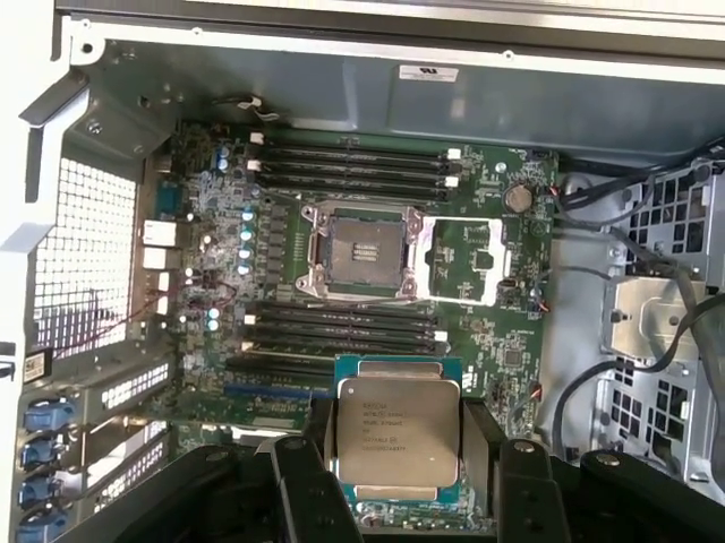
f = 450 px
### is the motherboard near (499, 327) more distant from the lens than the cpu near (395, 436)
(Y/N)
Y.

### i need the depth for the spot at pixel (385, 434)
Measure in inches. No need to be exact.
I'd estimate 6 inches.

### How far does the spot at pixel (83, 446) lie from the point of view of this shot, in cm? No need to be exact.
That's 25 centimeters.

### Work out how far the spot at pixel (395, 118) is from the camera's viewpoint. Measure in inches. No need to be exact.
Its depth is about 12 inches.

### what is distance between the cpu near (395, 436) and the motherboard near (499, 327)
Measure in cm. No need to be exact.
They're about 21 centimeters apart.

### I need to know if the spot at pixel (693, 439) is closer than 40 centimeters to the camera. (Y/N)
Y.

